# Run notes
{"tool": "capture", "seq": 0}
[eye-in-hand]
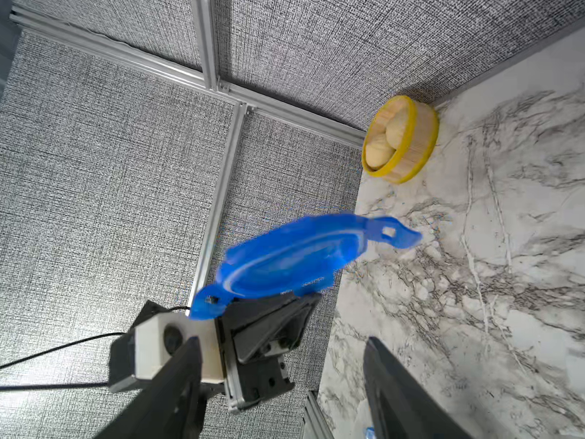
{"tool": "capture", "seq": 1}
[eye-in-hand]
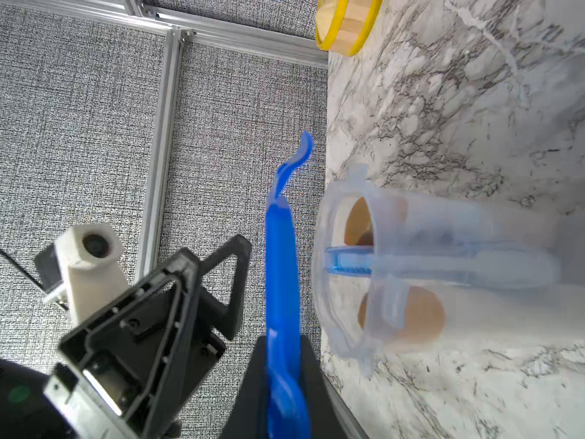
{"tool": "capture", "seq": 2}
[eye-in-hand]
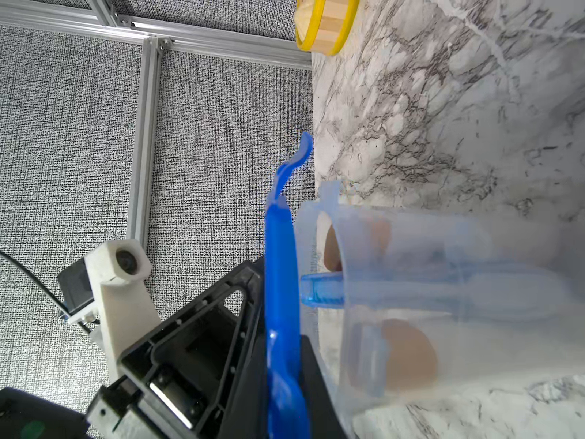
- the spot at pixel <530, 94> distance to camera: 6.0 in.
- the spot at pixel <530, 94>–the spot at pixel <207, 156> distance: 22.2 in.
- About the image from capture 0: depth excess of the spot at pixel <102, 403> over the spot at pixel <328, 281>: 17.6 in.
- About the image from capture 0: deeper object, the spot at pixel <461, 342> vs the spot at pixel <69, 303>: The spot at pixel <69, 303>.
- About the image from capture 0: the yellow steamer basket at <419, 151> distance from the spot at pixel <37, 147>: 34.5 in.
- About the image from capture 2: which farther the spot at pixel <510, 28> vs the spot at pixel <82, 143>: The spot at pixel <82, 143>.
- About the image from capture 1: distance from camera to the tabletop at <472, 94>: 8.6 in.
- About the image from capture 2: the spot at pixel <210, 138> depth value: 23.4 in.
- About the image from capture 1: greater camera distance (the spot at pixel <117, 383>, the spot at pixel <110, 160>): The spot at pixel <110, 160>.
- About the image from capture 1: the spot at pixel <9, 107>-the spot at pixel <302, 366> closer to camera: The spot at pixel <302, 366>.
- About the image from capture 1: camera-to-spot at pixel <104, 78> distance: 21.8 in.
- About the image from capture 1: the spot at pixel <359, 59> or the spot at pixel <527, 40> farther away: The spot at pixel <359, 59>.
